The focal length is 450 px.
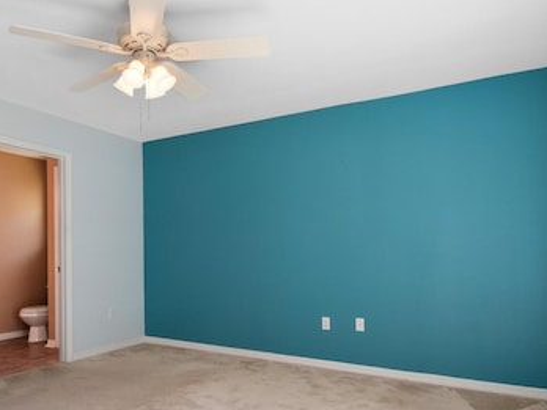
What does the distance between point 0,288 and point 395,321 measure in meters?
4.52

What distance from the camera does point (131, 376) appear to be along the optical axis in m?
3.62

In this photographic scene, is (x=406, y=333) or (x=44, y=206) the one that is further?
(x=44, y=206)

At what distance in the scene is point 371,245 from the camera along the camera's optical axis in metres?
4.08

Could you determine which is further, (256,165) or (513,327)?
(256,165)

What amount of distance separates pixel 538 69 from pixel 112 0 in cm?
301

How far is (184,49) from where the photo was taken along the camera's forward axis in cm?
230

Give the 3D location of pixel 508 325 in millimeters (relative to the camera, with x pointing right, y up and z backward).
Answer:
(1697, -915, -3602)

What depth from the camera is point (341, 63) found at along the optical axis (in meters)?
3.36

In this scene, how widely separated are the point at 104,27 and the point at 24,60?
32.5 inches

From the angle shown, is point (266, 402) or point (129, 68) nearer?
point (129, 68)

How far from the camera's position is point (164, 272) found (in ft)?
16.5

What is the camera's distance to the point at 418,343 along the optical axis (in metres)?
3.86

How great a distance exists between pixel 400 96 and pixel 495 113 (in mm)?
720

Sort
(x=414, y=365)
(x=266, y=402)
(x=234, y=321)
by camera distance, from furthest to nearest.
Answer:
1. (x=234, y=321)
2. (x=414, y=365)
3. (x=266, y=402)

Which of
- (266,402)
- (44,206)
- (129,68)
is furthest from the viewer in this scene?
(44,206)

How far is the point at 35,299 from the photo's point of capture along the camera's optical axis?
550 centimetres

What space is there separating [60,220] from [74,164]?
1.92 feet

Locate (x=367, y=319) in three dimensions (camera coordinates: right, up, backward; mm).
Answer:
(783, -1014, -4041)

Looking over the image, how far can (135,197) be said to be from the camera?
16.8ft

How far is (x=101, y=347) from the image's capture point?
4.40 meters

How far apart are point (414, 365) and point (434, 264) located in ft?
2.78

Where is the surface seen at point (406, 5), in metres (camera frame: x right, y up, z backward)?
(0.67, 1.04, -2.64)
